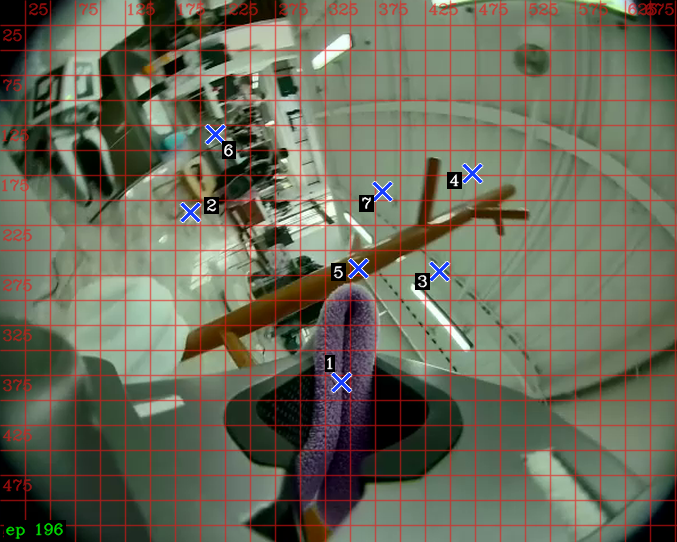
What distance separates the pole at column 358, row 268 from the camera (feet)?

The distance between the lens and the pole at column 358, row 268 is 0.6 feet.

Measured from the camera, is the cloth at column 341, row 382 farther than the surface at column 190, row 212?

Nope

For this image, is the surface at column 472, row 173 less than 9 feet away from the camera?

Yep

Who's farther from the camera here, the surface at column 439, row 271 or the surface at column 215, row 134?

Comparing the surface at column 439, row 271 with the surface at column 215, row 134, the object at greater depth is the surface at column 215, row 134.

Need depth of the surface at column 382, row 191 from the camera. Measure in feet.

The camera sees the surface at column 382, row 191 at a depth of 8.7 feet.

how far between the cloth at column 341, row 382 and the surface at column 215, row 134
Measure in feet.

The distance separating the cloth at column 341, row 382 and the surface at column 215, row 134 is roughly 16.4 feet.

